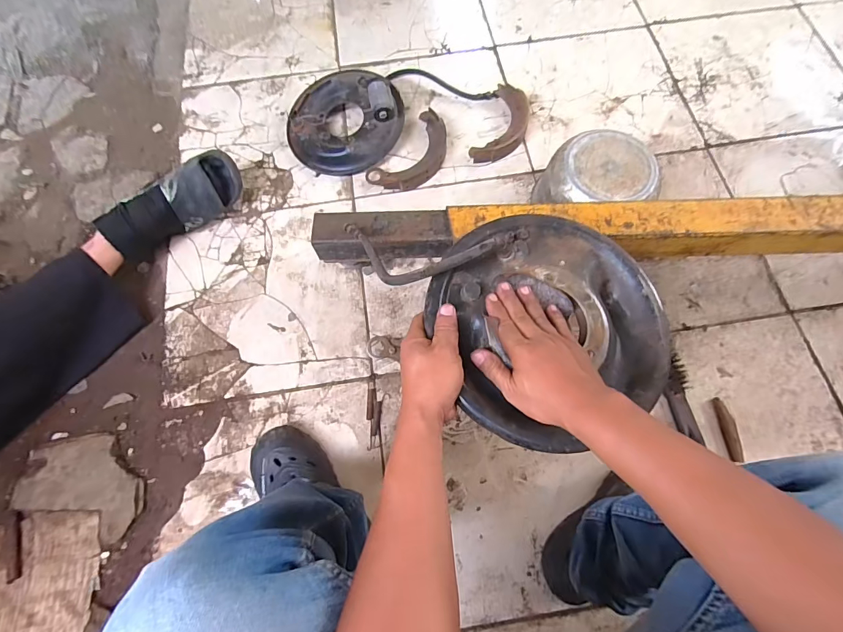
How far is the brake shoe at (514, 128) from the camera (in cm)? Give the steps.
Edges: (515, 87), (480, 164)
Actual size parallel to the image plane ≈ 19.3 cm
Size in the image = √((515 - 480)² + (164 - 87)²) = 85 px
Focal length ≈ 400 px
Depth = focal length × actual size / size in the image = 400 × 19.3 / 85 = 90.8 cm
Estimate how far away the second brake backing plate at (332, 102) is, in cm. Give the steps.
Edges: (286, 122), (404, 122)
Actual size parallel to the image plane ≈ 27.2 cm
Size in the image = 404 - 286 = 118 px
Depth = focal length × actual size / size in the image = 400 × 27.2 / 118 = 92.2 cm
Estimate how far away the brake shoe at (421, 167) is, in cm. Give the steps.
Edges: (437, 113), (371, 184)
Actual size parallel to the image plane ≈ 21.9 cm
Size in the image = √((437 - 371)² + (184 - 113)²) = 97 px
Depth = focal length × actual size / size in the image = 400 × 21.9 / 97 = 90.3 cm
